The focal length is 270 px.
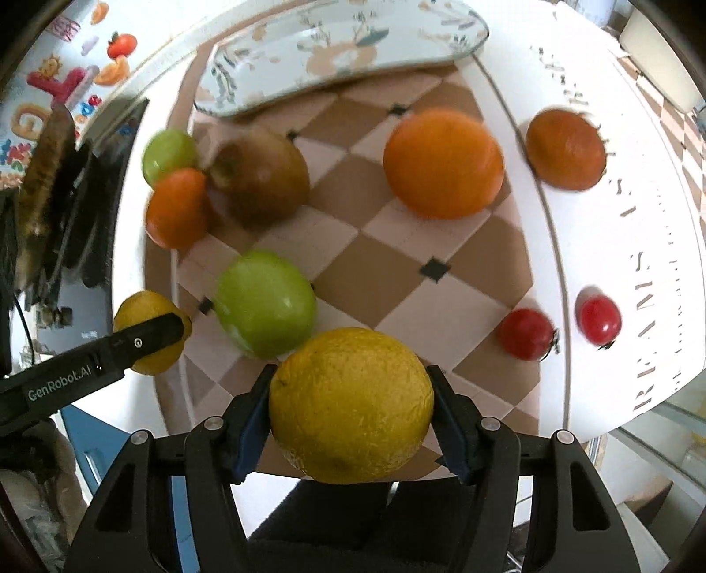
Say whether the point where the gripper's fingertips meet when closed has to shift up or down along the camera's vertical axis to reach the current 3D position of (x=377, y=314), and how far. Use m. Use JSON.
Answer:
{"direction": "up", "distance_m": 0.028}

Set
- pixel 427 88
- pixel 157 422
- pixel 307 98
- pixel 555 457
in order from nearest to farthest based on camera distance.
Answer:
1. pixel 555 457
2. pixel 427 88
3. pixel 307 98
4. pixel 157 422

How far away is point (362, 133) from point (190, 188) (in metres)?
0.123

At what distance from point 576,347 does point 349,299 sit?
0.480ft

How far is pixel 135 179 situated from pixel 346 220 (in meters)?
0.287

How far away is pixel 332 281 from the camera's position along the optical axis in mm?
162

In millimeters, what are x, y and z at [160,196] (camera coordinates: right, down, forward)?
(-132, -71, 145)

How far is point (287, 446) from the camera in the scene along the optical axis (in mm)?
82

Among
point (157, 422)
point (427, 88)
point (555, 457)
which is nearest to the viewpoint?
point (555, 457)

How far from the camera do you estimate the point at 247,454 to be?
0.223 feet

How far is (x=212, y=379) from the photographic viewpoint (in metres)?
0.181

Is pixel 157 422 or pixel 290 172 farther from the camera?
pixel 157 422

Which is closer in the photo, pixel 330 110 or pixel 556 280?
pixel 556 280

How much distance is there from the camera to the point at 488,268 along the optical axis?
0.460 ft

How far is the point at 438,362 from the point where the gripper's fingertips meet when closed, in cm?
5.0

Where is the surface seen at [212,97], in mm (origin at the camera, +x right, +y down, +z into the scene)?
(-130, -189, 178)

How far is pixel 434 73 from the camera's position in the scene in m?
0.150

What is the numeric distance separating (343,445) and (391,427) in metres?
0.016

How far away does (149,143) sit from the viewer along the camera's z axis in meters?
0.157

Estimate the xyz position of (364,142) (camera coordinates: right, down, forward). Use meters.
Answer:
(0.009, -0.105, 0.160)

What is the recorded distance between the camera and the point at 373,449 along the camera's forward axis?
0.074 m

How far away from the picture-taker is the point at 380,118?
0.159 meters

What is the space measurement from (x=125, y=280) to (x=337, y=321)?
0.244 metres

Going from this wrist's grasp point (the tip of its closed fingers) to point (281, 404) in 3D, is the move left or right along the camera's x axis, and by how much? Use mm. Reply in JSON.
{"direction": "left", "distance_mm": 25}

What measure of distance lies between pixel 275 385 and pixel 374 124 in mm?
171

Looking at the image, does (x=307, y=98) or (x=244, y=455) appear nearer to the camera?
(x=244, y=455)

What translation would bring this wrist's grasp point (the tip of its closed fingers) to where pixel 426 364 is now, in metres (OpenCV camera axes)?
(0.041, 0.000, 0.018)
